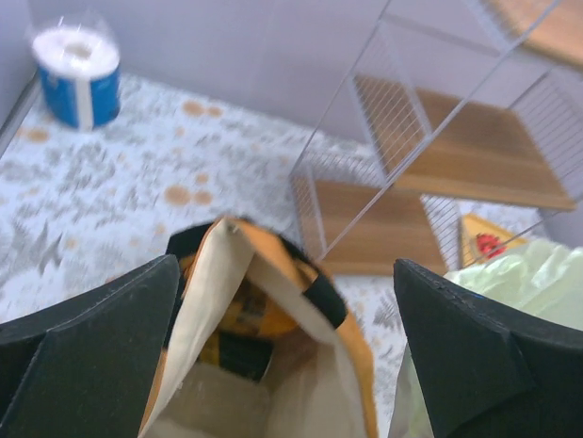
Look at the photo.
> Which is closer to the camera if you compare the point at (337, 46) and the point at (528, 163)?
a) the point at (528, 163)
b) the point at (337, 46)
a)
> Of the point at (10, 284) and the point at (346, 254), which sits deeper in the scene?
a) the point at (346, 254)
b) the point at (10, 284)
a)
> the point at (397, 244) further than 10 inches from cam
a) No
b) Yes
b)
